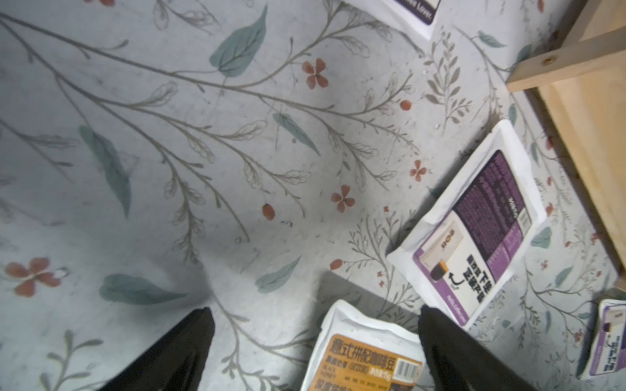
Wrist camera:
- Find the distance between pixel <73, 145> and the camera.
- Maybe 82 millimeters.
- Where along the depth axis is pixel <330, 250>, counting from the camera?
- Maybe 125 millimeters.
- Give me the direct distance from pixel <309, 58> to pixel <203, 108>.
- That's roughly 55 millimeters.
